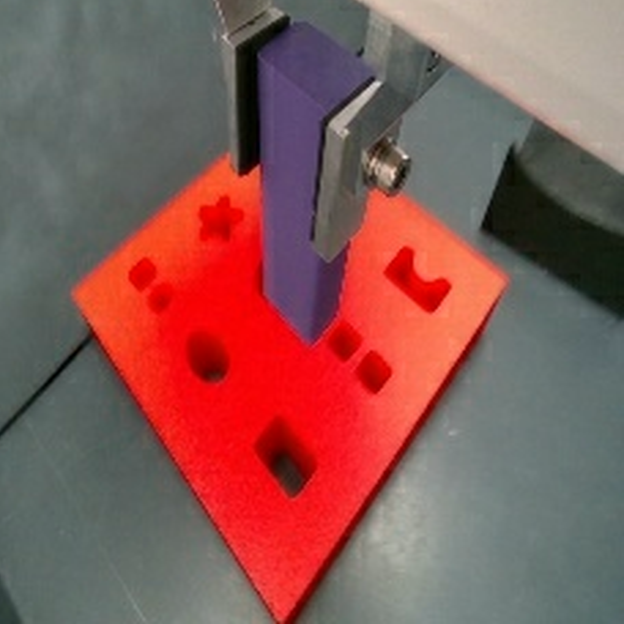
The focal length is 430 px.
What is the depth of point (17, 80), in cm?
33.5
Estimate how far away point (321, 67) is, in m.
0.127
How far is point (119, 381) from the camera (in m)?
0.346
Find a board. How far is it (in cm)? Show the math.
Pixel: (171, 403)
Endpoints: (115, 254), (402, 450)
Size in pixels = sqrt((402 - 115)^2 + (450 - 254)^2) = 348 px
Actual size: about 23.6 cm
Depth = focal length * actual size / size in pixels = 430 * 23.6 / 348 = 29.2 cm
